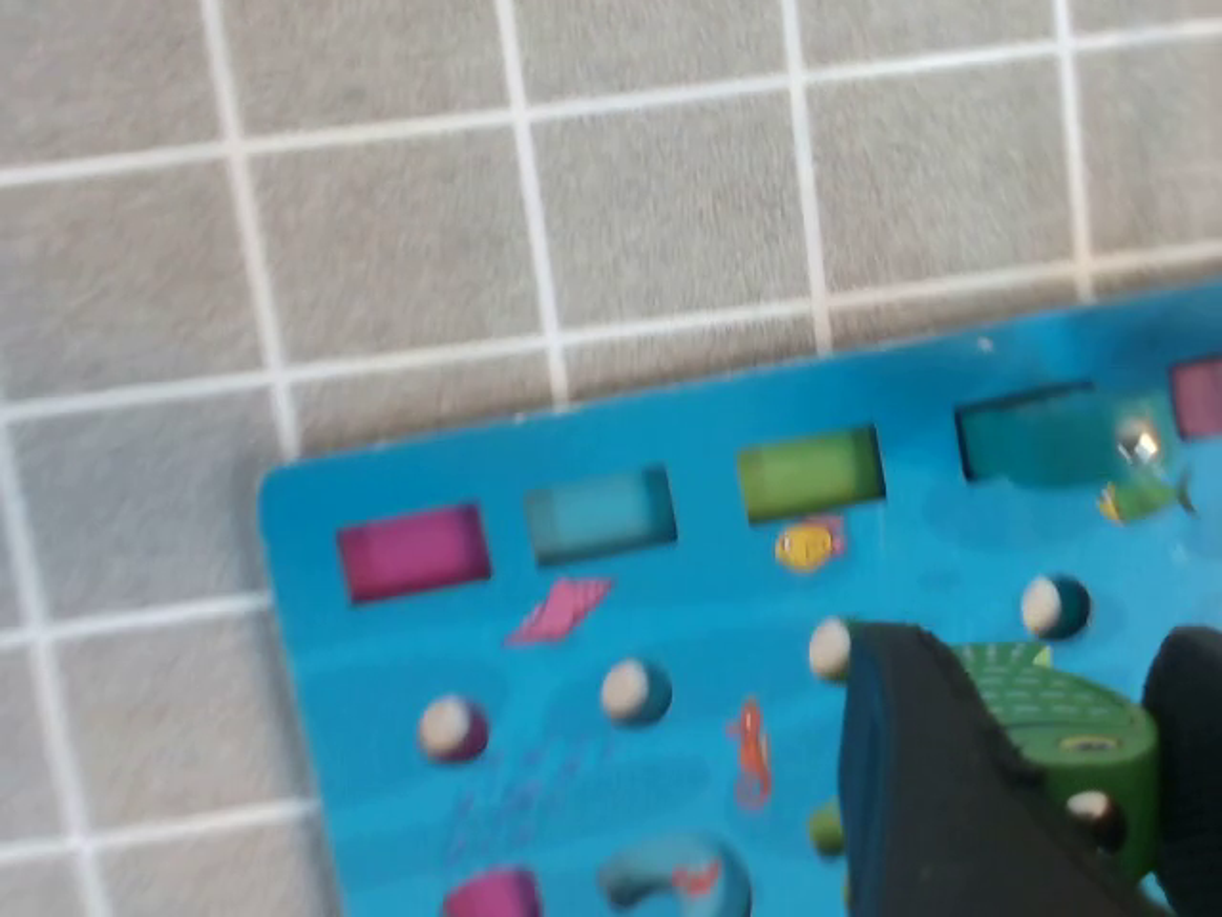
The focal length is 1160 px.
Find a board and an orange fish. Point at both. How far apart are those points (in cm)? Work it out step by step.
Board: at (631, 520), depth: about 20.2 cm
Orange fish: at (753, 788), depth: about 20.7 cm
Offset in the image plane: about 5.3 cm
Depth offset = 20.7 - 20.2 = 0.5 cm
Total distance = sqrt(offset in the image plane^2 + depth offset^2) = sqrt(5.3^2 + 0.5^2) = 5.3 cm
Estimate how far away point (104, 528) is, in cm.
20.2
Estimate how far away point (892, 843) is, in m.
0.072
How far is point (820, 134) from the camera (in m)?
0.203
